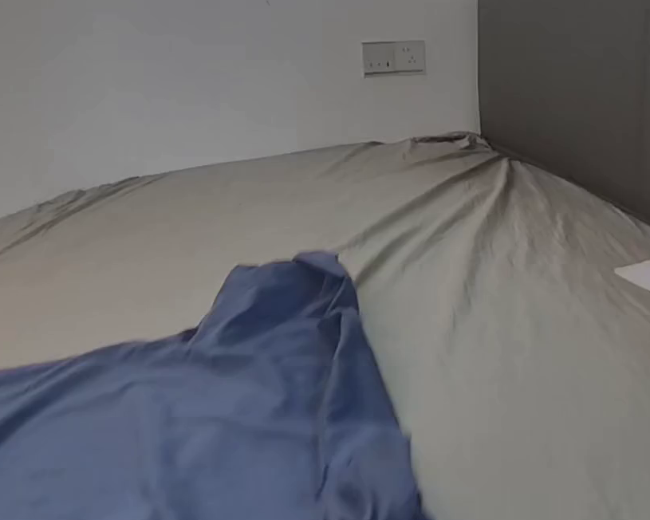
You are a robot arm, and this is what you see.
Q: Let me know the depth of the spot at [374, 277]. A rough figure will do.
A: Roughly 50 centimeters.
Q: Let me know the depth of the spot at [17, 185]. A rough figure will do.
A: Roughly 128 centimeters.
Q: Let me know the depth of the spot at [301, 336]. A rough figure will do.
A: Roughly 39 centimeters.
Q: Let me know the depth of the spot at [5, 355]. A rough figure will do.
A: Roughly 46 centimeters.
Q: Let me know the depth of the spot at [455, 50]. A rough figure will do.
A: Roughly 123 centimeters.
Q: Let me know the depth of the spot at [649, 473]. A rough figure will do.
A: Roughly 21 centimeters.
